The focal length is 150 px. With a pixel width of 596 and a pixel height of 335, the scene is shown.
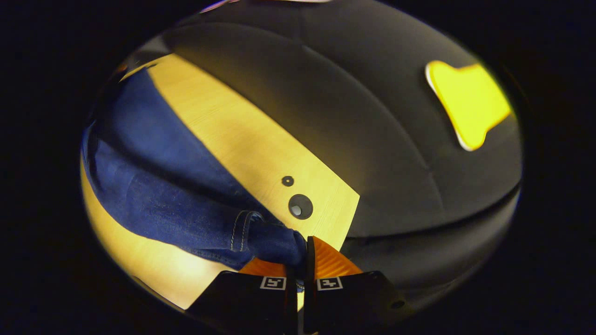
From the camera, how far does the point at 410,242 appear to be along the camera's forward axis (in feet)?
1.076

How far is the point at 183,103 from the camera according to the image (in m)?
0.237

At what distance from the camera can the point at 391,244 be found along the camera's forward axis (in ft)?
1.237

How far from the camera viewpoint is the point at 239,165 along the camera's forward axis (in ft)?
0.851

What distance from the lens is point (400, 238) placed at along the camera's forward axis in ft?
1.188
